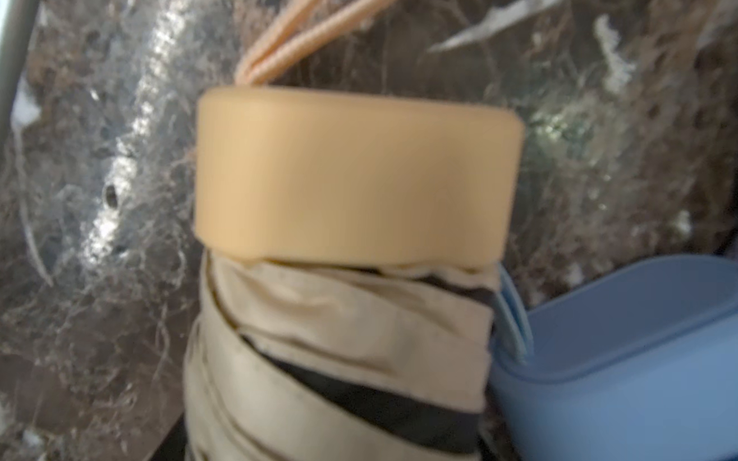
How far does the surface at 545,378 lie from the point of view of this shot? Round it.
Answer:
Around 8 centimetres.
How far does the surface at 660,30 lie from the point of view of this shot? Round it.
Answer:
Around 9 centimetres.
How far does the surface at 138,7 lie from the point of view of this shot? Round it.
Answer:
Around 6 centimetres.
How far does the surface at 556,156 lie from the point of view of this shot? Round it.
Answer:
Around 9 centimetres.
How far does the surface at 153,276 lie from the point of view of this shot? Round it.
Answer:
Around 8 centimetres.
How far does the surface at 42,36 lie from the point of view of this shot? Round it.
Answer:
Around 6 centimetres.
So how far away from us is the surface at 25,355 in this picture? Round it.
Answer:
Around 8 centimetres.
